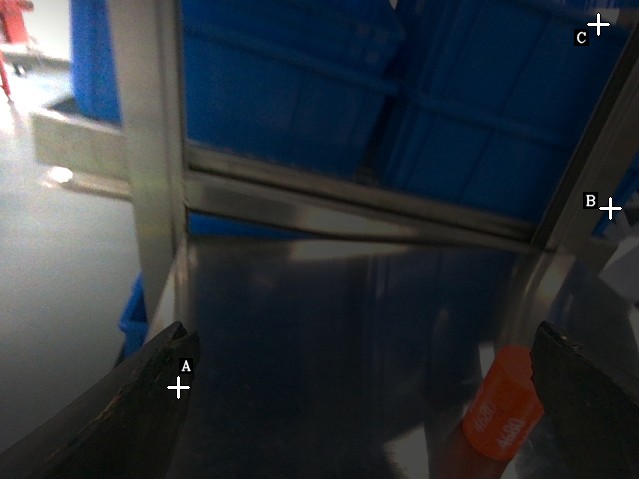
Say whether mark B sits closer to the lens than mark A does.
no
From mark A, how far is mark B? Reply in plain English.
approx 846mm
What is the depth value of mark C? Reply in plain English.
The camera is 545mm from mark C.
